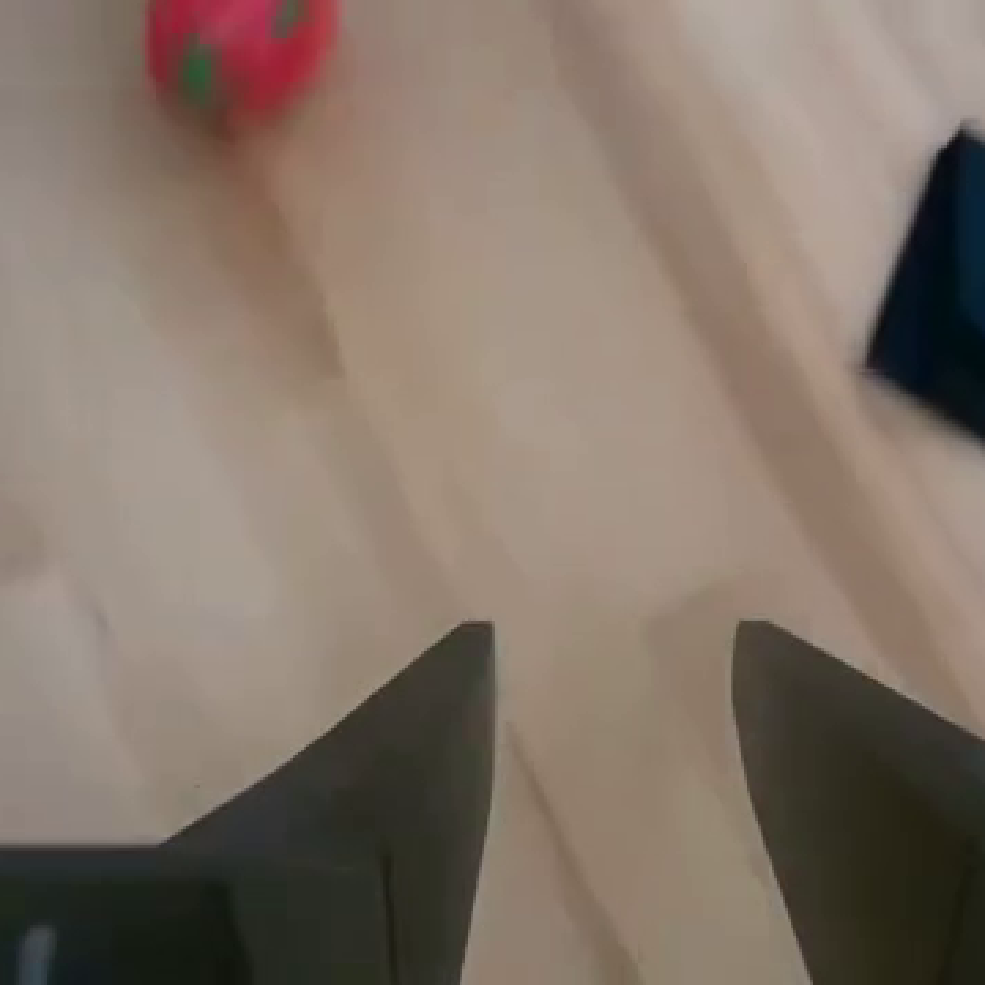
**Question:** Exercise: find the lateral displacement from the fingertips to the larger red fruit located at (236, 50). Report lengths in centimetres.
**Answer:** Left 9.5 cm.

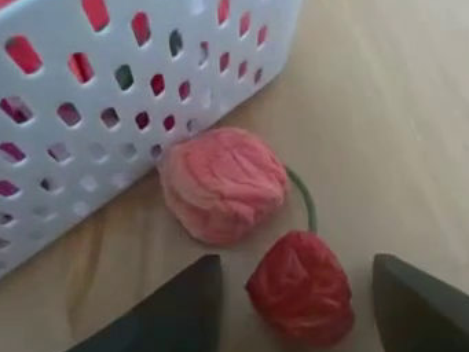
**Question:** Exercise: find the lateral displacement from the fingertips to the thin stem. Report lengths in centimetres.
**Answer:** Left 0.2 cm.

